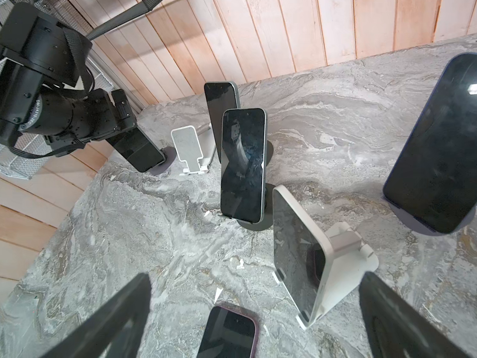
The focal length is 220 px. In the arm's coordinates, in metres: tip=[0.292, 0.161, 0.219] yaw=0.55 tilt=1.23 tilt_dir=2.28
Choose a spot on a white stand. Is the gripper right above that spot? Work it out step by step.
White stand: pixel (195, 144)
Going straight down, the gripper lands at: (328, 332)
Offset right in the picture ≈ -0.193 m
Offset up in the picture ≈ 0.300 m
Picture right, in the arm's axes = (cos(yaw), sin(yaw)) = (cos(0.55), sin(0.55)) = (0.853, 0.523)
Picture up, in the arm's axes = (-sin(yaw), cos(yaw)) = (-0.523, 0.853)
Move = offset right × picture right + offset up × picture up = -0.193 × (0.853, 0.523) + 0.300 × (-0.523, 0.853) = (-0.322, 0.155) m
New position = tip + move = (0.292, 0.161) + (-0.322, 0.155) = (-0.030, 0.316) m
Length of the move = √((-0.322)² + 0.155²) = 0.357 m
Lined up (within 0.02 m)? 0.357 ≥ 0.02, so no
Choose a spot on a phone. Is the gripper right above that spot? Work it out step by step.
Phone: pixel (244, 122)
Going straight down, the gripper lands at: (328, 332)
Offset right in the picture ≈ -0.043 m
Offset up in the picture ≈ 0.209 m
Picture right, in the arm's axes = (cos(yaw), sin(yaw)) = (cos(0.55), sin(0.55)) = (0.853, 0.523)
Picture up, in the arm's axes = (-sin(yaw), cos(yaw)) = (-0.523, 0.853)
Move = offset right × picture right + offset up × picture up = -0.043 × (0.853, 0.523) + 0.209 × (-0.523, 0.853) = (-0.146, 0.156) m
New position = tip + move = (0.292, 0.161) + (-0.146, 0.156) = (0.146, 0.317) m
Length of the move = √((-0.146)² + 0.156²) = 0.214 m
Lined up (within 0.02 m)? 0.214 ≥ 0.02, so no
